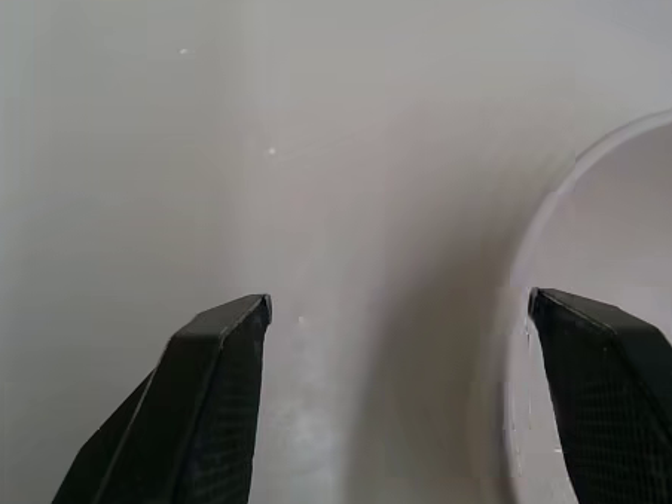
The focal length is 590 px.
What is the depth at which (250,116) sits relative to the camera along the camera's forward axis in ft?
0.514

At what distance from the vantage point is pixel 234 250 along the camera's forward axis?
0.143 meters

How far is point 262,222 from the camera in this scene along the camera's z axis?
0.148 meters

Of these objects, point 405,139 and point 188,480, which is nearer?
point 188,480

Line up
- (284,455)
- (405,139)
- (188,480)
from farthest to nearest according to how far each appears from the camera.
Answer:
(405,139) > (284,455) > (188,480)

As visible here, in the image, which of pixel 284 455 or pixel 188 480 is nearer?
pixel 188 480

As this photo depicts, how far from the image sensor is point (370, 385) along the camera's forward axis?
0.137 metres

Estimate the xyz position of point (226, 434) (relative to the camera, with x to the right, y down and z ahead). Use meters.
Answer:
(-0.014, 0.023, 0.074)

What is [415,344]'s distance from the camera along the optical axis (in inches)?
5.60

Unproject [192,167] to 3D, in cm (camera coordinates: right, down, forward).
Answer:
(-3.5, -2.1, 14.8)

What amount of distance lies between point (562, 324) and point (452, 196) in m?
0.077

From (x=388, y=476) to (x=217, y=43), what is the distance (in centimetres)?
12.0

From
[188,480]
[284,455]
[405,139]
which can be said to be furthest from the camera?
[405,139]

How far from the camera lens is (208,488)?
0.068m

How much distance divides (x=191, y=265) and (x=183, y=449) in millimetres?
80

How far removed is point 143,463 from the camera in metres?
0.061

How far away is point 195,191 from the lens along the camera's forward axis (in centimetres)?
14.6

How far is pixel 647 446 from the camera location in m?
0.063

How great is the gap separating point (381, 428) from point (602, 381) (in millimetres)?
69

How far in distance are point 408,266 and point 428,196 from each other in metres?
0.022

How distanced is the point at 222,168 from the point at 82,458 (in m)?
0.095

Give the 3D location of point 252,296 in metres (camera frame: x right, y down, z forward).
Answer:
(-0.015, 0.008, 0.104)
